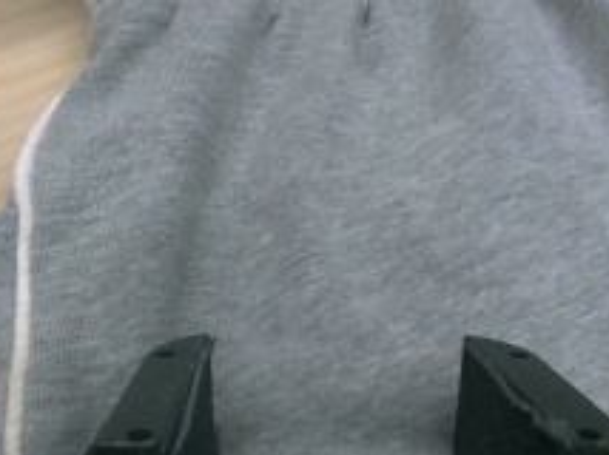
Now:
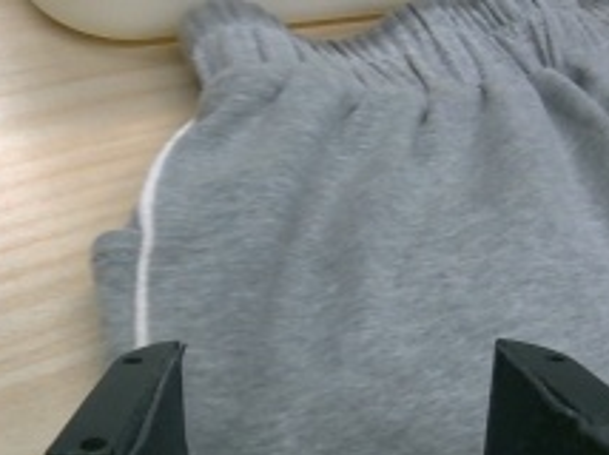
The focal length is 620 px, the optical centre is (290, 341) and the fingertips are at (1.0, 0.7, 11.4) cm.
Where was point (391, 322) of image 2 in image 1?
[341, 271]
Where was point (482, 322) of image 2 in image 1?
[452, 256]
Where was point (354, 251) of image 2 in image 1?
[288, 190]
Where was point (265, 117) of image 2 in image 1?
[161, 46]
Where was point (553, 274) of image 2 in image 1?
[539, 182]
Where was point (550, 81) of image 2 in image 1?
out of view
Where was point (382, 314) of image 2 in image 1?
[329, 262]
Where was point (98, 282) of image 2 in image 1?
out of view
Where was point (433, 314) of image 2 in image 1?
[393, 253]
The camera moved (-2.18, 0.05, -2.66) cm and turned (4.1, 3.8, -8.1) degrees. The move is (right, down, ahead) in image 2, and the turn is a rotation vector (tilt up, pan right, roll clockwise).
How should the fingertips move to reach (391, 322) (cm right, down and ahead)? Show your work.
Same point in image 1: (341, 271)
Lens distortion: small
With the camera's turn undone = (341, 271) rotated by (-4.1, -3.8, 8.1) degrees = (306, 321)
Parallax in x = 306 - 391 = -85 px
Pixels from centre = 306 - 290 = 16 px
Depth = (focal length * move right - pixels from centre * move ahead) / parallax = (620 * (-2.18) - 16 * (-2.66)) / (-85) = (-1351.6 - (-42.56)) / (-85) = -1309.04 / (-85) = 15.4 cm
Right of the camera = (x - centre x) * depth / focal length = (391 - 290) * 15.4 / 620 = 2.5 cm
Down from the camera = (y - centre y) * depth / focal length = (322 - 341) * 15.4 / 620 = -0.5 cm
Offset = (right, down, depth) - fingertips = (2.5, -0.5, 15.4) - (1.0, 0.7, 11.4) = (1.5, -1.2, 4.0) cm
If I closed now, would that point be between the fingertips? no
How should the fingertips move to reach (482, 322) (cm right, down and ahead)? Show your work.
Same point in image 1: (452, 256)
Lens distortion: small
With the camera's turn undone = (452, 256) rotated by (-4.1, -3.8, 8.1) degrees = (415, 322)
Parallax in x = 415 - 482 = -67 px
Pixels from centre = 415 - 290 = 125 px
Depth = (focal length * move right - pixels from centre * move ahead) / parallax = (620 * (-2.18) - 125 * (-2.66)) / (-67) = (-1351.6 - (-332.5)) / (-67) = -1019.1 / (-67) = 15.2 cm
Right of the camera = (x - centre x) * depth / focal length = (482 - 290) * 15.2 / 620 = 4.7 cm
Down from the camera = (y - centre y) * depth / focal length = (322 - 341) * 15.2 / 620 = -0.5 cm
Offset = (right, down, depth) - fingertips = (4.7, -0.5, 15.2) - (1.0, 0.7, 11.4) = (3.7, -1.2, 3.8) cm
If I closed now, would that point be between the fingertips? no
